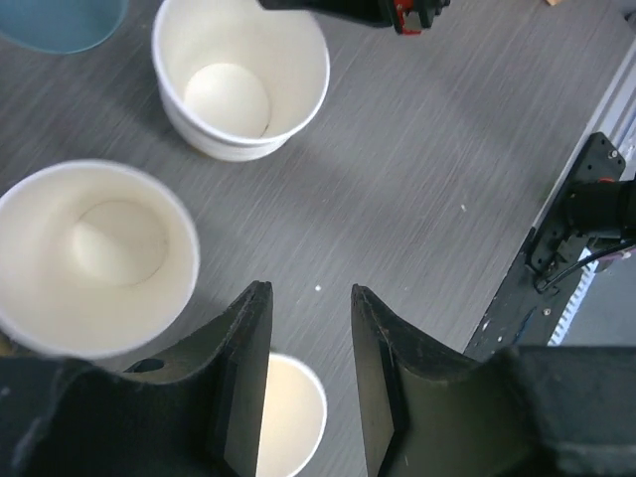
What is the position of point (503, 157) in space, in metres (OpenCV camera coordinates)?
(0.210, -0.095, 0.443)

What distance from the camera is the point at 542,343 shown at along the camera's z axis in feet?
1.639

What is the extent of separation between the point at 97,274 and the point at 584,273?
55.0 cm

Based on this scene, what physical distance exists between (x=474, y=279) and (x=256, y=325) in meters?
0.379

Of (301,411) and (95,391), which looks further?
(301,411)

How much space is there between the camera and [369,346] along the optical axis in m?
0.099

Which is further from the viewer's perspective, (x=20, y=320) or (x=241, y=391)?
(x=20, y=320)

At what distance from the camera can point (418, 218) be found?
0.405m

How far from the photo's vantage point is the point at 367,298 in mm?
120

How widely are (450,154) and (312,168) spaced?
0.159m

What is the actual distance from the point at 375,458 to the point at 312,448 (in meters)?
0.184

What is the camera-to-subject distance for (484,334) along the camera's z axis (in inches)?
17.49

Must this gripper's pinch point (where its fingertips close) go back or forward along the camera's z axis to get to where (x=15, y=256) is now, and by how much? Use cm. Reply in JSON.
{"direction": "forward", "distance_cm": 2.0}

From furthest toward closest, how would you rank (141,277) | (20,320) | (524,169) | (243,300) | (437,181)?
(524,169) > (437,181) > (141,277) > (20,320) > (243,300)

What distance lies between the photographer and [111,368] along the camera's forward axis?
1.008 feet

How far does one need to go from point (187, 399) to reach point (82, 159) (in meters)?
0.302

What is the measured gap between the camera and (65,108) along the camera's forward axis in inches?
11.32

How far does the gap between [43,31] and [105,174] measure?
0.187 metres

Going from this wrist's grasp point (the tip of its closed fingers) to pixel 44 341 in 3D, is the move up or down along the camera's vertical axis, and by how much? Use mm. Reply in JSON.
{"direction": "down", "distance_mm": 26}

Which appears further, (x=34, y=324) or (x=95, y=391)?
(x=34, y=324)

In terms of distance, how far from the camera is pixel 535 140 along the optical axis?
460mm

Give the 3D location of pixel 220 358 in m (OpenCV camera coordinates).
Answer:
(-0.019, 0.023, 0.076)

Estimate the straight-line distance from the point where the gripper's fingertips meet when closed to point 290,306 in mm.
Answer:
215

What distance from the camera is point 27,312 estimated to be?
16.9 cm

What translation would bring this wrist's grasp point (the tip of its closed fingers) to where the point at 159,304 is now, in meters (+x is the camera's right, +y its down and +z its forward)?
(-0.073, 0.012, 0.037)

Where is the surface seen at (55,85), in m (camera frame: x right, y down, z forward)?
(-0.195, -0.114, 0.285)

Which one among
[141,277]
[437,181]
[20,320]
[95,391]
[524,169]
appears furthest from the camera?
[524,169]
